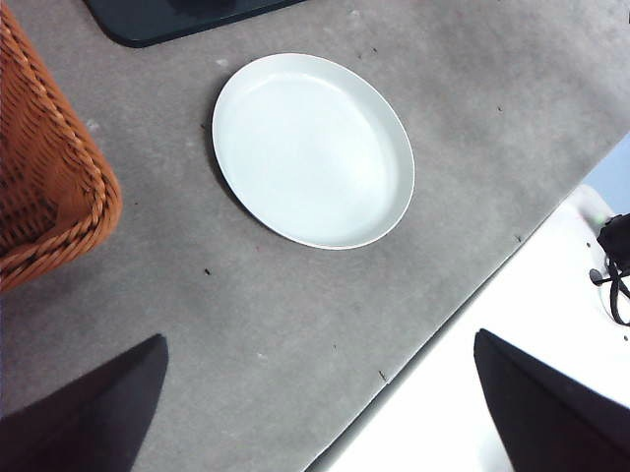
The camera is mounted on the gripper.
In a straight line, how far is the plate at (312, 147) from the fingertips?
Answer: Roughly 30 centimetres.
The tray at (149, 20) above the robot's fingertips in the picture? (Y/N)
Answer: Y.
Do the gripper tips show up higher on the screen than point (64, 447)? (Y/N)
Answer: Y.
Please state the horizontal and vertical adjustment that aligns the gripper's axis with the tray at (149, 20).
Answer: 14 centimetres to the left, then 11 centimetres up.
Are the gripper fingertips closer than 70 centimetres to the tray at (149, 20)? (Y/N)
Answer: Y
